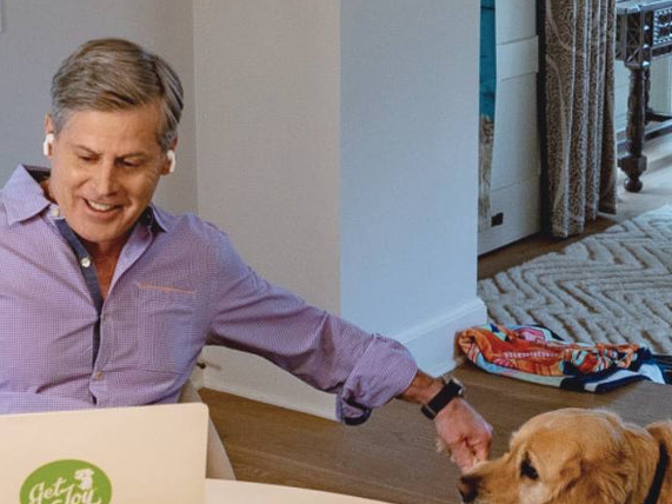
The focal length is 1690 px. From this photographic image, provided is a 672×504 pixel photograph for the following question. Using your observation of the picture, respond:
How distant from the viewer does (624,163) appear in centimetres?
683

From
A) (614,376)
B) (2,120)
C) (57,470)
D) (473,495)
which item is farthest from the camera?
(614,376)

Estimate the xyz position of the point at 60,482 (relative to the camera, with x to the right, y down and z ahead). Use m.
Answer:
(-0.29, 0.24, 1.76)

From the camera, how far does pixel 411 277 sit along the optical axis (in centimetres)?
446

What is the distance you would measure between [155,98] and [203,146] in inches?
80.2

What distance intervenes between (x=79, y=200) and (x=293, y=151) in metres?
1.89

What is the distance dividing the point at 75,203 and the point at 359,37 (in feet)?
6.16

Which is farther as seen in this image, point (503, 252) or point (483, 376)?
point (503, 252)

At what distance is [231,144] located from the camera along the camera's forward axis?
4267 mm

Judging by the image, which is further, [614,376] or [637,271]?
[637,271]

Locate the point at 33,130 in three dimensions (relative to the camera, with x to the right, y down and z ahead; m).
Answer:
(-0.69, -0.28, 3.86)

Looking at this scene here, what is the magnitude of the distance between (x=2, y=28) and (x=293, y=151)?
31.8 inches

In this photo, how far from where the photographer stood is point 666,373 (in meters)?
4.53

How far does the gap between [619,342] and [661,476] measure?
2.31m

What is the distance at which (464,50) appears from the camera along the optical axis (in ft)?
14.7

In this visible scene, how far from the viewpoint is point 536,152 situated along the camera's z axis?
19.7ft

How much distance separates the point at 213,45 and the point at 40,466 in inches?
102

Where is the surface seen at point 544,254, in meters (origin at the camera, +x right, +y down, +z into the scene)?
(0.71, 0.01, 5.77)

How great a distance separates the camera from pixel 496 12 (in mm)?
5611

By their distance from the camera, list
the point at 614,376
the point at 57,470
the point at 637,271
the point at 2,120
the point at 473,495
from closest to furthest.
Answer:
the point at 57,470 → the point at 473,495 → the point at 2,120 → the point at 614,376 → the point at 637,271

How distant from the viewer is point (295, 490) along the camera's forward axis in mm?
2002

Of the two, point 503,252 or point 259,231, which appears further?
point 503,252

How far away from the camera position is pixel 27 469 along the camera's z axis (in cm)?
173
